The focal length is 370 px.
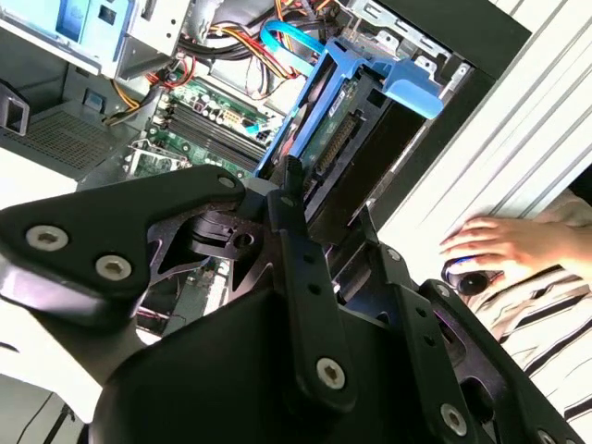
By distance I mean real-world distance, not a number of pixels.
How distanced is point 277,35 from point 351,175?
0.870 ft

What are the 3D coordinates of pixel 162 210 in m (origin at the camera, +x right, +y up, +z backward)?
(-0.031, 0.002, -0.086)

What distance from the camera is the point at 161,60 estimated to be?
35.9 centimetres

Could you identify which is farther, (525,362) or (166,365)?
(525,362)

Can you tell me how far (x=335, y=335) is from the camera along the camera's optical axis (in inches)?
2.91

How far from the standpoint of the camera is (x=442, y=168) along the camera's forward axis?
1.585ft

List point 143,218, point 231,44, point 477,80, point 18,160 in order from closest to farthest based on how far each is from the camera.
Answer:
1. point 143,218
2. point 477,80
3. point 18,160
4. point 231,44

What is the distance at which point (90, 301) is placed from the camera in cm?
6.2

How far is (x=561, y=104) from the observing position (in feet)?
1.432

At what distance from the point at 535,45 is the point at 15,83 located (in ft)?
1.767

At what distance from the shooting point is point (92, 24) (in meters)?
0.253

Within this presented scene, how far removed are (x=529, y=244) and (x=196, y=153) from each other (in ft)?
1.479

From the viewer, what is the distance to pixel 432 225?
52.6 centimetres

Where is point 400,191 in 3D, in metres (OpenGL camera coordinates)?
(0.089, 0.024, -0.308)

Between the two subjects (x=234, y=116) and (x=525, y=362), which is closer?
(x=234, y=116)

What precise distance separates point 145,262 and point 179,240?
0.120 feet

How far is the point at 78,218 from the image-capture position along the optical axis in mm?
73

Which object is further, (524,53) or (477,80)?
(524,53)

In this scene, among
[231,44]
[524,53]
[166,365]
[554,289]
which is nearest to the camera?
[166,365]

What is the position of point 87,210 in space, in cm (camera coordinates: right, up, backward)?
(-4.3, 0.2, -7.6)

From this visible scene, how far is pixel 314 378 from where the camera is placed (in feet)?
0.206

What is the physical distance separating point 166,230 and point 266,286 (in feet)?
0.094

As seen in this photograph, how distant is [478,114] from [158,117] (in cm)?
38.4
